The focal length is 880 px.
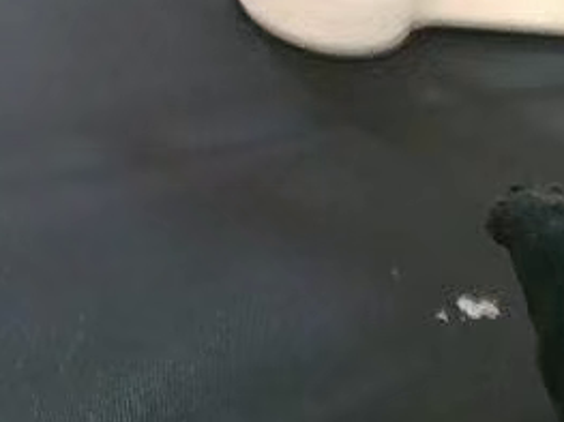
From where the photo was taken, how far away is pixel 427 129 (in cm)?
23.6

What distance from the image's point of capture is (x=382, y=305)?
192 mm

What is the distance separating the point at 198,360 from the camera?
170 millimetres

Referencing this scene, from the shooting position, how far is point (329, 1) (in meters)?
0.234

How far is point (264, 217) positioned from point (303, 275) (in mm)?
17

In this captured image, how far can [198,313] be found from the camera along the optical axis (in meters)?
0.177

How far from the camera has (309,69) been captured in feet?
0.794

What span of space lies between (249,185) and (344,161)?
0.090ft

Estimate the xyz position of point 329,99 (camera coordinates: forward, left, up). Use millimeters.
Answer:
(235, -12, 30)

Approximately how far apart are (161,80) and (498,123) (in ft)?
0.308

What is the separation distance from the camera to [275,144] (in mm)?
217

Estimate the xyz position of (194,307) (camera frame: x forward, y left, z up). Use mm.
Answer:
(178, 18, -19)

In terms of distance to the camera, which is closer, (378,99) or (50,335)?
(50,335)

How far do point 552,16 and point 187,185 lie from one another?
0.142 m

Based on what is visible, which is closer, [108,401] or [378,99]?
[108,401]

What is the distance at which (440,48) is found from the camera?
0.265 meters

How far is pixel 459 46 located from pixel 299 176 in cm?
8.7

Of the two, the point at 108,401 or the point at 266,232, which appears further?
the point at 266,232

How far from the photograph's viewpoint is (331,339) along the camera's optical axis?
18.2 centimetres

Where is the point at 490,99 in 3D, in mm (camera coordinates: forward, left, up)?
(253, -58, 32)
